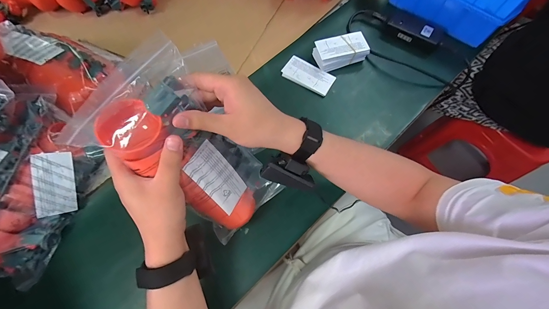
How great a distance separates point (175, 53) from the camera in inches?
10.62

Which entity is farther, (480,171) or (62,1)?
(480,171)

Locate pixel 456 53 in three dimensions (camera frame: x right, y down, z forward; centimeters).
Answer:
(39.4, -21.8, 55.4)

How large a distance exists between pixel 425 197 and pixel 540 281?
173mm

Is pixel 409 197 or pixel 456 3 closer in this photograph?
pixel 409 197

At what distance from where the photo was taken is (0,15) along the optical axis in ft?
1.94

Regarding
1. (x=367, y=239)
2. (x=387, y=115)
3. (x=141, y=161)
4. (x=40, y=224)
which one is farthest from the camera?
(x=367, y=239)

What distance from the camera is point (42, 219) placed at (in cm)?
40.5

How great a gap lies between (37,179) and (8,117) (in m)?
0.10

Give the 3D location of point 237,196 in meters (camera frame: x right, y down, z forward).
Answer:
(-0.053, 0.060, 0.364)

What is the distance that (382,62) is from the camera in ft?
1.77

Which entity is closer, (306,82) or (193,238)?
(193,238)

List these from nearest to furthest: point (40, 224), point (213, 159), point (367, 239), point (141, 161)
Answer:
point (141, 161)
point (213, 159)
point (40, 224)
point (367, 239)

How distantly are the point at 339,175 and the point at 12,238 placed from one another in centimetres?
49.0

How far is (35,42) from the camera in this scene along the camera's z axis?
439mm

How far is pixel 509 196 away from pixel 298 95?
1.224 ft

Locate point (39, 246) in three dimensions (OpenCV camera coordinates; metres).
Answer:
(-0.363, 0.141, 0.397)

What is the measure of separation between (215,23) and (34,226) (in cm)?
52.4

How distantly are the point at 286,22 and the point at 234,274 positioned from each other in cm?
53.4

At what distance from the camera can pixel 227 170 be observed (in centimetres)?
34.4

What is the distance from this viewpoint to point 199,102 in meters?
0.29

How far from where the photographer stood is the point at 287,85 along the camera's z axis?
53.7 cm

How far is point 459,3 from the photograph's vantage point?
52.0 cm
